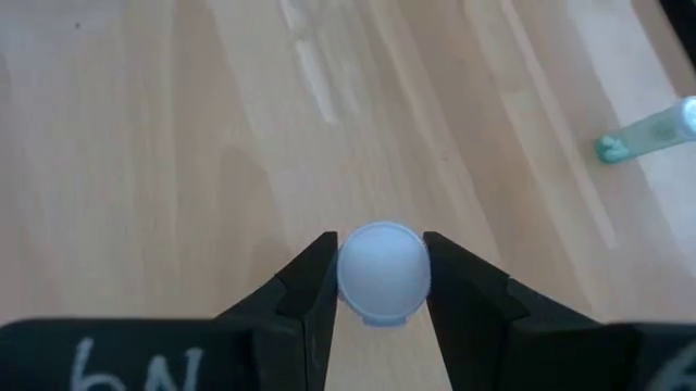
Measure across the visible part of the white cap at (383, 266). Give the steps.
True size ≈ 2.8 cm
Endpoints: (383, 222), (383, 326)
Size in the image = 326 - 222 = 104 px
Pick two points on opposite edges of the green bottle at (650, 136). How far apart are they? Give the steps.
True size ≈ 2.2 cm
Endpoints: (643, 119), (656, 149)
Size in the image = √((656 - 643)² + (149 - 119)²) = 33 px
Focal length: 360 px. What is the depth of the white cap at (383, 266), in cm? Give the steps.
Depth = focal length · true size / size in the image = 360 · 2.8 / 104 = 9.7 cm
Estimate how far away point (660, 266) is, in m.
0.25
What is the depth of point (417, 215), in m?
0.18
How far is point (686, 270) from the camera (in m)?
0.25
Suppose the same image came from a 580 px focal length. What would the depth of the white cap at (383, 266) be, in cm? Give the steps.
Depth = focal length · true size / size in the image = 580 · 2.8 / 104 = 15.6 cm
